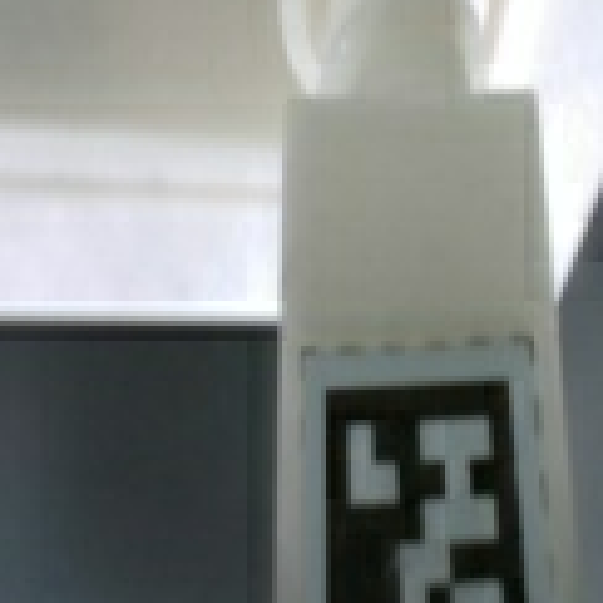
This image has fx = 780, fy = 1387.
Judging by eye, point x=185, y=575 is 26.5 centimetres from the camera.
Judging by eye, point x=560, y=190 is 14.2 centimetres from the camera.
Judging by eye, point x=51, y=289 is 15.2 centimetres from the camera.
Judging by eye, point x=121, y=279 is 15.1 centimetres from the camera.
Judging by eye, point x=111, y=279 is 15.1 centimetres from the camera.
